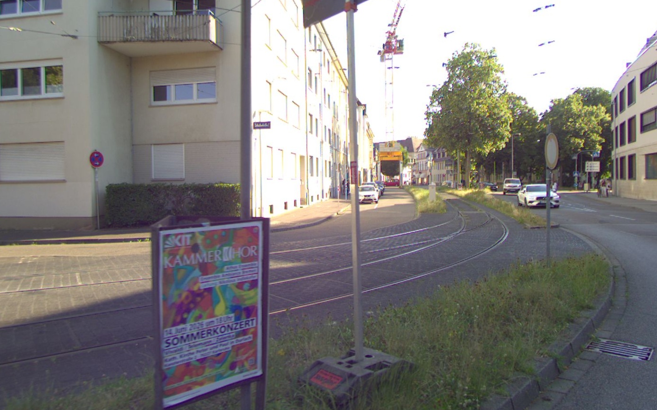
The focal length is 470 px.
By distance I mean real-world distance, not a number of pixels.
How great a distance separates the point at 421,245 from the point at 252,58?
34.7 ft

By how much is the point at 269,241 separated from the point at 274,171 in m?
9.41

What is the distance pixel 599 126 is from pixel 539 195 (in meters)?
64.0

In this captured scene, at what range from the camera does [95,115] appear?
54.9 ft

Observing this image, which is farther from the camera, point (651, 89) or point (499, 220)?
point (651, 89)

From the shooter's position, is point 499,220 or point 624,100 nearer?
point 499,220

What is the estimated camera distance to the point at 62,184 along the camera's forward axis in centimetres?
1665

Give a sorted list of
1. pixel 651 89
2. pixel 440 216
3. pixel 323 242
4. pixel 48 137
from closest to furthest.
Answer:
pixel 323 242
pixel 48 137
pixel 440 216
pixel 651 89

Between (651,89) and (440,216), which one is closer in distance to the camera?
(440,216)

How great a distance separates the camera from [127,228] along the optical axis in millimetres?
16846

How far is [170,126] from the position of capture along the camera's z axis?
1892cm

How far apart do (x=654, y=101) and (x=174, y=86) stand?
1321 inches

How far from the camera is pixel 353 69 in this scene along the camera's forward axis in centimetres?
321

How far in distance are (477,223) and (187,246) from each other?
1100 cm

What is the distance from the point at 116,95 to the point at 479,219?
15.5 metres

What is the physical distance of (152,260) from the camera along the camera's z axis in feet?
33.9

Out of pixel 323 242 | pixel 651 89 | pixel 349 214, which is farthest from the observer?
pixel 651 89

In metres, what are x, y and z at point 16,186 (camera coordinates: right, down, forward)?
(-11.80, -0.67, 16.90)

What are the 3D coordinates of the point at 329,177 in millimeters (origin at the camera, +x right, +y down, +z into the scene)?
(18, -2368, 42503)

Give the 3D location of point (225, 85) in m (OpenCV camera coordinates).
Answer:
(-4.18, -4.64, 18.51)

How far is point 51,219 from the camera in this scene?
16.8 metres

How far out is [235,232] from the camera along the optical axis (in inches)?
656

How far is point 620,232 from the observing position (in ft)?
50.0
